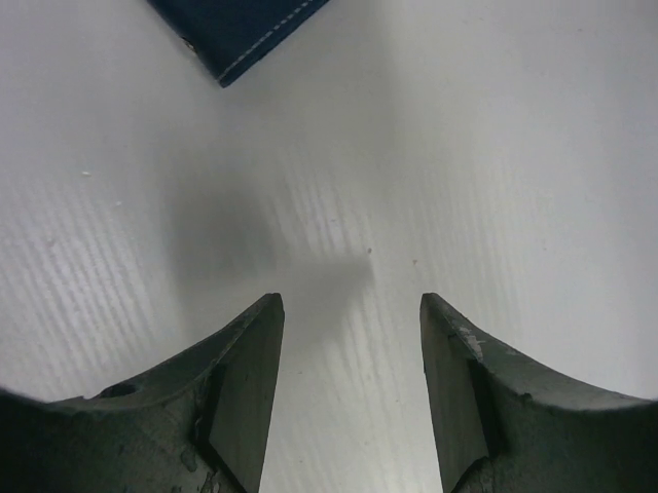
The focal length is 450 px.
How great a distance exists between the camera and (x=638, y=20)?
199mm

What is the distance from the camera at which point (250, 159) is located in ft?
0.516

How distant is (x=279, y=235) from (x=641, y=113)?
18.5cm

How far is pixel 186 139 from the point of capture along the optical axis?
151 millimetres

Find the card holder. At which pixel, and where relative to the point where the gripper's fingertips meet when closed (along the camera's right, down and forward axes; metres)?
(238, 31), offset (-0.035, -0.084, -0.014)

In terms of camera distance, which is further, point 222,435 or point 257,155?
point 257,155

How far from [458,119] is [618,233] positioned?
0.348 feet

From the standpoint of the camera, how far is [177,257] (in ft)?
0.506

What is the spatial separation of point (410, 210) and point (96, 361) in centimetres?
12.4

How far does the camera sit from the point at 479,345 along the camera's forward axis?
9.6 cm

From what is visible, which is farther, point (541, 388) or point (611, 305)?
point (611, 305)

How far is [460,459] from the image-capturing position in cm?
9.2

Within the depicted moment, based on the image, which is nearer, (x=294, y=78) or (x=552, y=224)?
(x=294, y=78)

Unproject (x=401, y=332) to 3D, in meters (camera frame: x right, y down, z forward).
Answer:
(0.030, 0.035, 0.182)

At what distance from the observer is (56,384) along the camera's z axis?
0.487ft

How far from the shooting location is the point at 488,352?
9.1cm

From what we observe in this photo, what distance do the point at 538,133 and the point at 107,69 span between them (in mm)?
168

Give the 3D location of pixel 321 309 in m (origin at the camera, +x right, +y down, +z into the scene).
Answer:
(-0.003, 0.024, 0.171)
